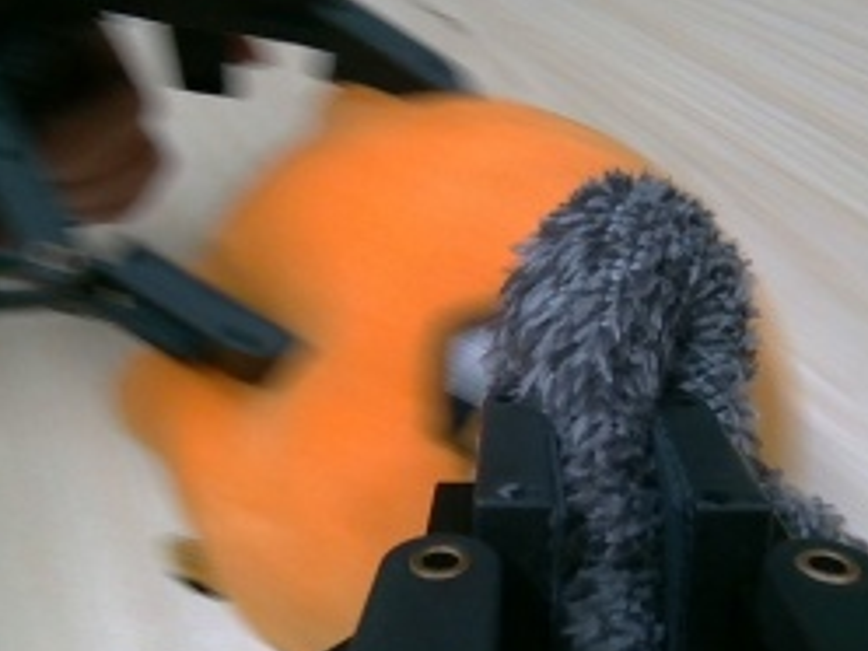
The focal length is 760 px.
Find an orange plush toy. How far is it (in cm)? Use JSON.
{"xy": [362, 250], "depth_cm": 12.9}
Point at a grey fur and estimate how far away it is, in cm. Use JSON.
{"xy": [624, 313], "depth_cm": 9.5}
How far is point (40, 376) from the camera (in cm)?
26.1
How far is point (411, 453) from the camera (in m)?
0.108
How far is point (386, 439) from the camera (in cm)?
11.1
